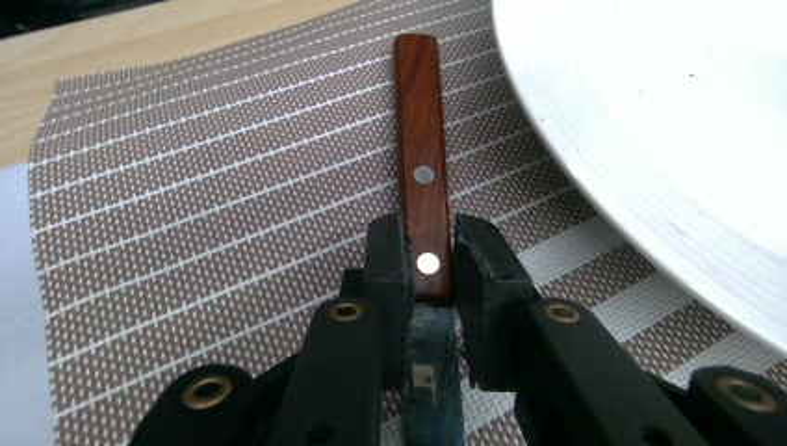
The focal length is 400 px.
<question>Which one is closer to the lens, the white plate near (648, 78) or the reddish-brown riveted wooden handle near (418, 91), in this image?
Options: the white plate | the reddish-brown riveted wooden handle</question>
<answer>the reddish-brown riveted wooden handle</answer>
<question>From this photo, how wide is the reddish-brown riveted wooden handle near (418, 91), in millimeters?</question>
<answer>11 millimeters.</answer>
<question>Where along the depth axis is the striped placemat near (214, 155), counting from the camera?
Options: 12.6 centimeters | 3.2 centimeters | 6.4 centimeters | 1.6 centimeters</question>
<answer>12.6 centimeters</answer>
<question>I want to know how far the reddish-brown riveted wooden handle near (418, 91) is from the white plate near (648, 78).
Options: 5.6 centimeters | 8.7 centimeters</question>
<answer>8.7 centimeters</answer>
